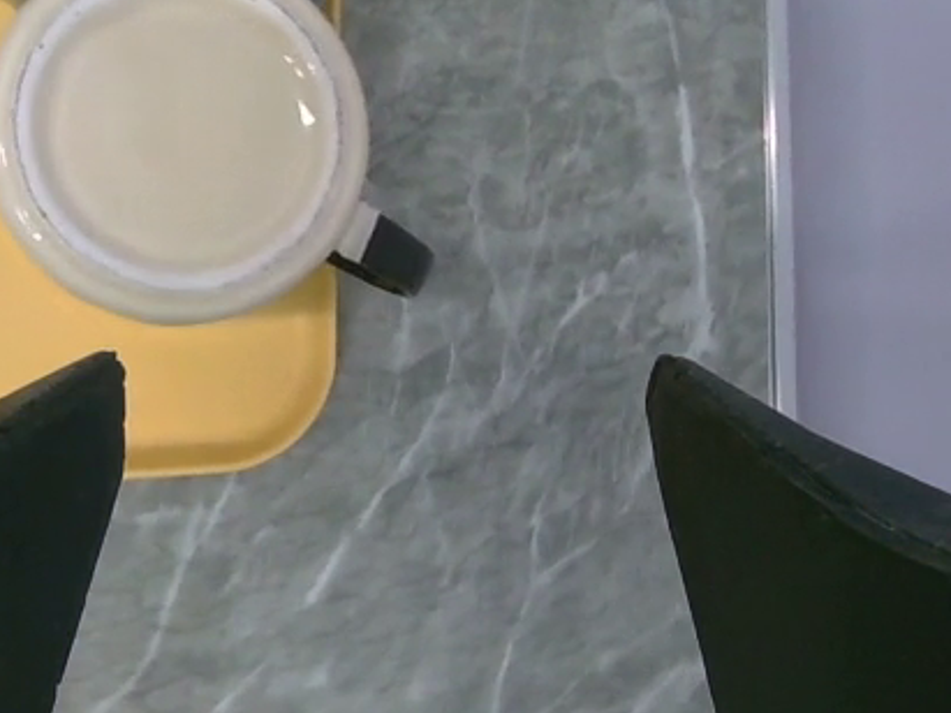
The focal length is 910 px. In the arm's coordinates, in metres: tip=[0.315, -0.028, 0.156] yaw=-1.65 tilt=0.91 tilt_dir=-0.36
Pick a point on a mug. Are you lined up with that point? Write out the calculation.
Mug: pixel (177, 123)
Spot straight below the gripper: (251, 318)
Gap right in the image: about -0.029 m
Gap up in the image: about 0.048 m
Image right, in the arm's axes = (cos(yaw), sin(yaw)) = (cos(-1.65), sin(-1.65)) = (-0.079, -0.997)
Image up, in the arm's axes = (-sin(yaw), cos(yaw)) = (0.997, -0.079)
Move = gap right * image right + gap up * image up = -0.029 * (-0.079, -0.997) + 0.048 * (0.997, -0.079) = (0.050, 0.025) m
Goal = tip + move = (0.315, -0.028) + (0.050, 0.025) = (0.365, -0.003) m
Distance to move = sqrt(0.050^2 + 0.025^2) = 0.056 m
Lined up (within 0.02 m)? 0.056 >= 0.02, so no
